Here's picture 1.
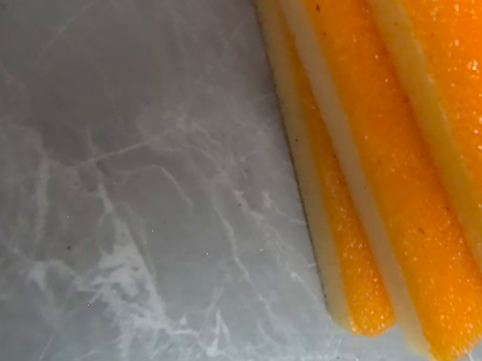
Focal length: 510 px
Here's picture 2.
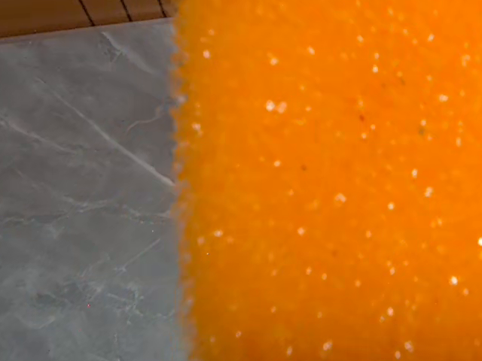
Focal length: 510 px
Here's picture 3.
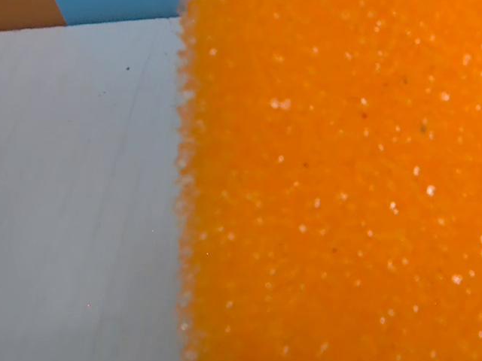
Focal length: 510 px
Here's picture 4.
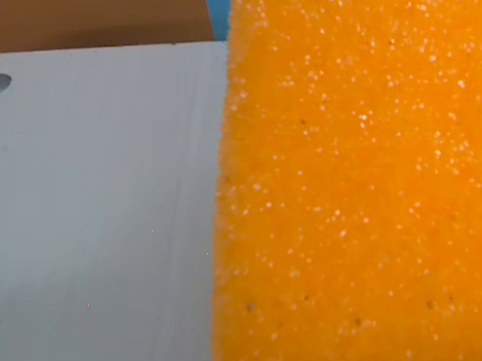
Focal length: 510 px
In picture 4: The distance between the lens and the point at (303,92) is 9.6 centimetres.
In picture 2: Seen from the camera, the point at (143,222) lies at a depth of 48.6 centimetres.
